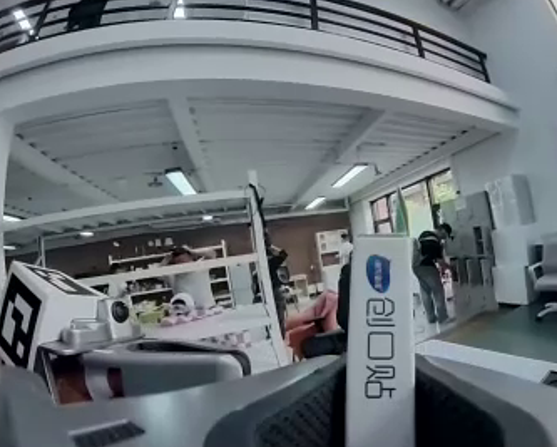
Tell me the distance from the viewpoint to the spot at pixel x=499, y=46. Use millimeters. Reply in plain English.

The spot at pixel x=499, y=46 has a depth from the camera of 2279 mm.

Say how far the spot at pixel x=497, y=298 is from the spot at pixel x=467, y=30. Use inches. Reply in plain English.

Taking depth into account, the spot at pixel x=497, y=298 and the spot at pixel x=467, y=30 are 172.9 in apart.

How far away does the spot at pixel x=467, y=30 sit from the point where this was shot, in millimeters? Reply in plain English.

The camera sees the spot at pixel x=467, y=30 at a depth of 2762 mm.

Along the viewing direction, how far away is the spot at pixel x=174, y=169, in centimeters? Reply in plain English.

The range from the camera to the spot at pixel x=174, y=169 is 318.6 cm.

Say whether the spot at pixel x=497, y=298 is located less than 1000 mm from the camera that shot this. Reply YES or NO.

NO

